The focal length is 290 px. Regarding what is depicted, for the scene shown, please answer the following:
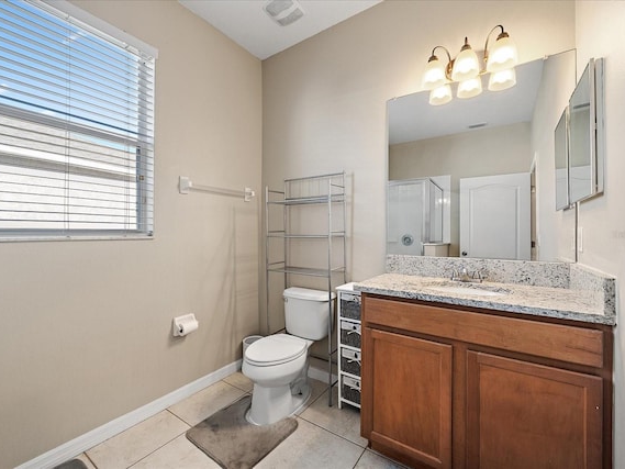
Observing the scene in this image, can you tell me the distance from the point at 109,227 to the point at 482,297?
2.02 metres

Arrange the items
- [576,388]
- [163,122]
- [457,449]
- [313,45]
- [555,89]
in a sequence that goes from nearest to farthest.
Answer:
[576,388] → [457,449] → [555,89] → [163,122] → [313,45]

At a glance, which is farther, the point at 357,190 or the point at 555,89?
the point at 357,190

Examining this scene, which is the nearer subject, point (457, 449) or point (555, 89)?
point (457, 449)

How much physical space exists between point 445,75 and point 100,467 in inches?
114

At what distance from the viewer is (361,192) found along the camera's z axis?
84.0 inches

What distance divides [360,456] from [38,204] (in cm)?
211

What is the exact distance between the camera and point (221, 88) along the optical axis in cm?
231

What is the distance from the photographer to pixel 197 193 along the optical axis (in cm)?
212

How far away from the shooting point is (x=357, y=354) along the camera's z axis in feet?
6.09

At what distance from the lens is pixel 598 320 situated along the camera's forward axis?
3.35 ft

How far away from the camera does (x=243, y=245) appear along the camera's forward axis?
99.0 inches

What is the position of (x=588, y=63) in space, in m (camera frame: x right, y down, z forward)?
(1.13, -0.70, 1.23)

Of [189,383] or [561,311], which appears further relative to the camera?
[189,383]

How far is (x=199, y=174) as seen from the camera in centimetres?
214

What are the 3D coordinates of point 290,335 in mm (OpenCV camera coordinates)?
(-171, 765, 2177)

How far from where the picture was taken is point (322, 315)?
210cm

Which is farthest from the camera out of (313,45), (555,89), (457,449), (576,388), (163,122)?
(313,45)

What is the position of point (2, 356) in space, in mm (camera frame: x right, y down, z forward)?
(-1436, 565, 1281)

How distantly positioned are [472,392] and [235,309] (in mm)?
1801

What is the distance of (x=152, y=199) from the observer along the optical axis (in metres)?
1.85

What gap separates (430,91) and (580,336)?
4.98 feet

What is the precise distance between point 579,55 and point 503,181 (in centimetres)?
65
